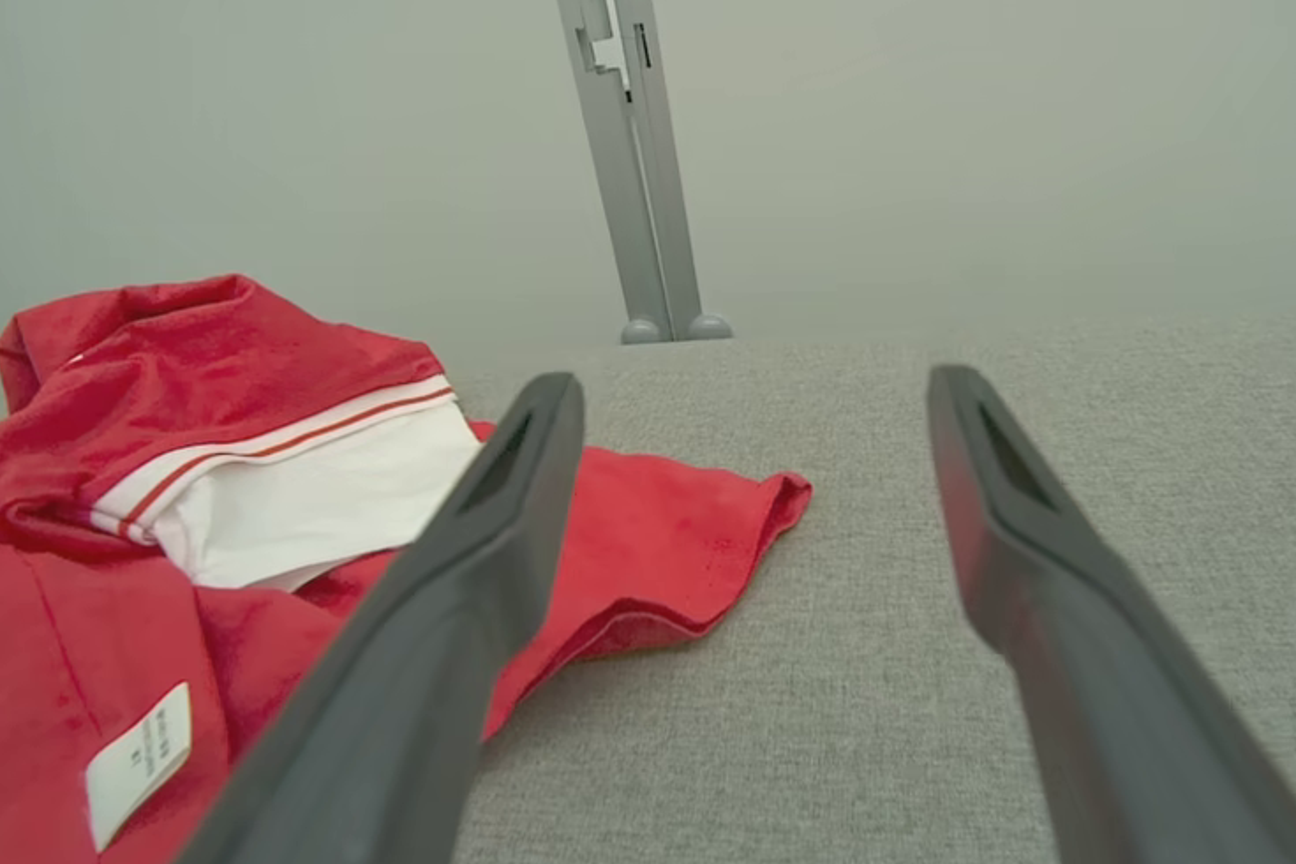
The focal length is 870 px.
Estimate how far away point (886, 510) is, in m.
0.314
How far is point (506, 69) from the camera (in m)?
0.733
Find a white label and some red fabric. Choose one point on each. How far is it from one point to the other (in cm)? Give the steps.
White label: at (147, 755), depth ≈ 20.9 cm
Red fabric: at (163, 367), depth ≈ 36.0 cm
Difference in the image plane ≈ 12.7 cm
Depth difference = 36.0 − 20.9 = 15.1 cm
Straight-line distance = √(difference in the image plane² + depth difference²) = √(12.7² + 15.1²) = 19.7 cm
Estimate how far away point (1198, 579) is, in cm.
26.7
